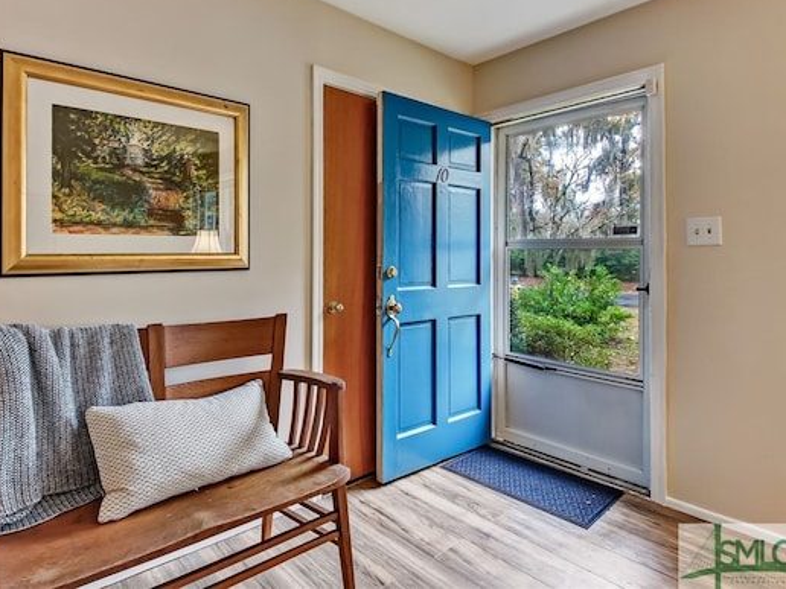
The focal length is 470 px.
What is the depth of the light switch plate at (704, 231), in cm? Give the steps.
Opposite edges: (686, 231), (722, 231)
Real size ≈ 15.2 cm
Size in pixels = 722 - 686 = 36 px
Depth = focal length × real size / size in pixels = 470 × 15.2 / 36 = 198.4 cm
